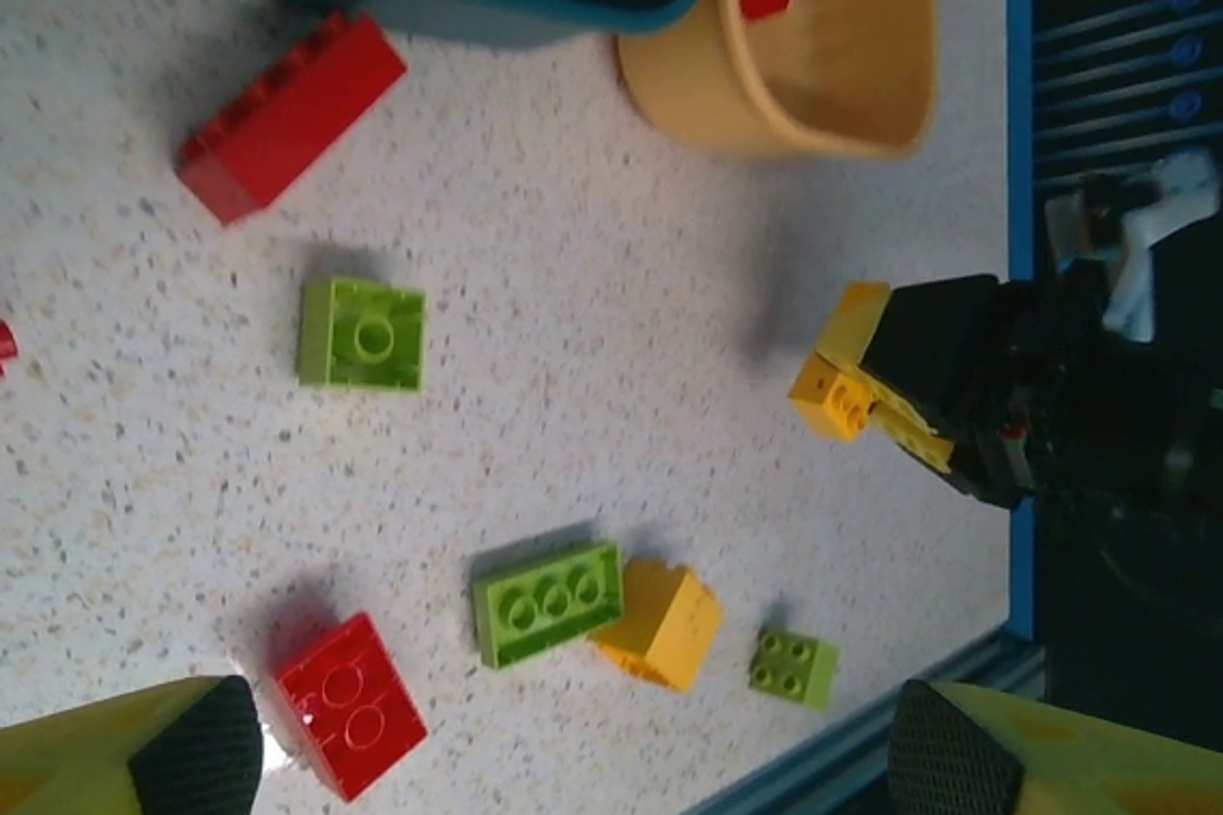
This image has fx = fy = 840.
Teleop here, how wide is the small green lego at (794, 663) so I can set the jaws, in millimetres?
roughly 38 millimetres
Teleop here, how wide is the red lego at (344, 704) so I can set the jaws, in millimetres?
roughly 31 millimetres
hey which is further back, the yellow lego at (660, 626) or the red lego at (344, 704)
The yellow lego, by depth.
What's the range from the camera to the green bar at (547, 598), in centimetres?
It's roughly 31 centimetres from the lens.
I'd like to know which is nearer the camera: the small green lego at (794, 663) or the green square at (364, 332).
The green square, by the look of it.
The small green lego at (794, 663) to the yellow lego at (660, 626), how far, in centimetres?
I'd say 11 centimetres.
